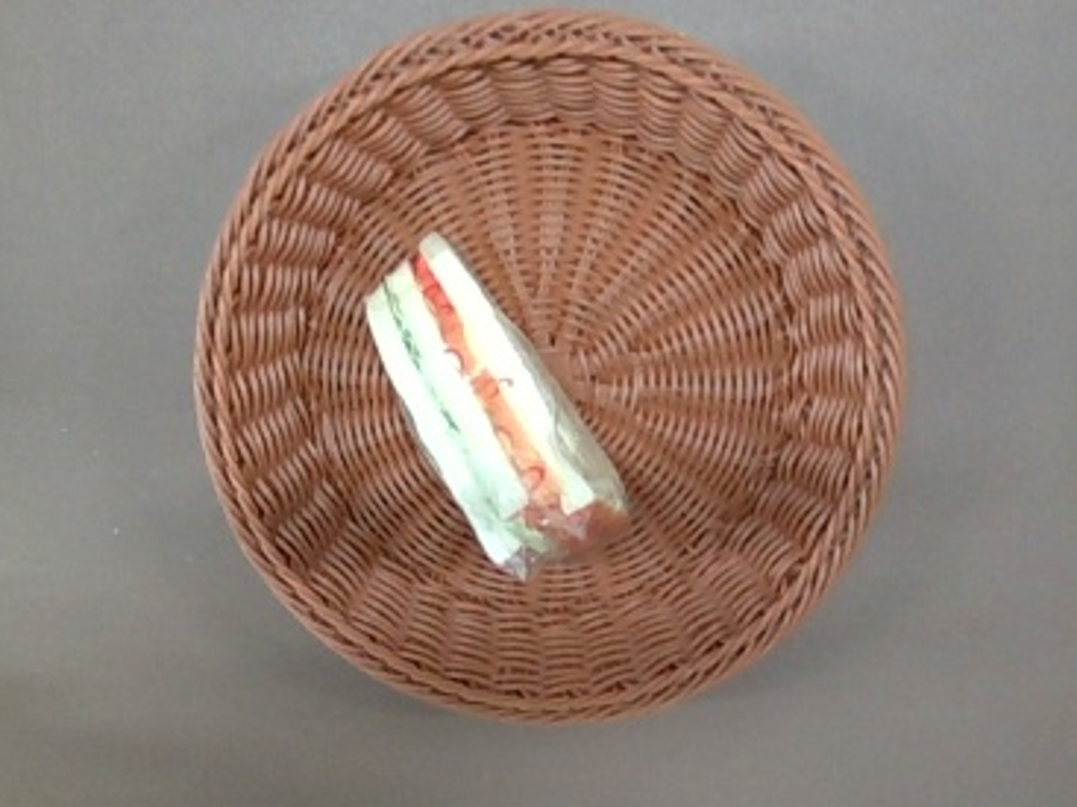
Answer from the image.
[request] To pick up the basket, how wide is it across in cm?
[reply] Approximately 29.0 centimetres.
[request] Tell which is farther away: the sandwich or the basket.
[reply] The basket sits farther back.
